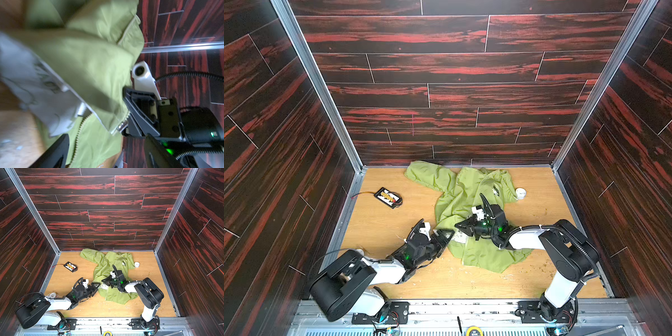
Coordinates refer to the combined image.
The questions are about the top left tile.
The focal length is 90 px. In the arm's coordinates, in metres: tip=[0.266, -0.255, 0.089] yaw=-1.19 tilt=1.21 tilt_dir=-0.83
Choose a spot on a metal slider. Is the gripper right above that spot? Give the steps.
Metal slider: pixel (121, 127)
Where the gripper would land: (48, 124)
Gap right in the image ≈ 0.034 m
Gap up in the image ≈ -0.003 m
Image right, in the arm's axes = (cos(yaw), sin(yaw)) = (cos(-1.19), sin(-1.19)) = (0.372, -0.928)
Image up, in the arm's axes = (-sin(yaw), cos(yaw)) = (0.928, 0.372)
Move = gap right × image right + gap up × image up = 0.034 × (0.372, -0.928) + (-0.003) × (0.928, 0.372) = (0.010, -0.033) m
New position = tip + move = (0.266, -0.255) + (0.010, -0.033) = (0.276, -0.288) m
Length of the move = √(0.010² + (-0.033)²) = 0.034 m
Lined up (within 0.02 m)? 0.034 ≥ 0.02, so no
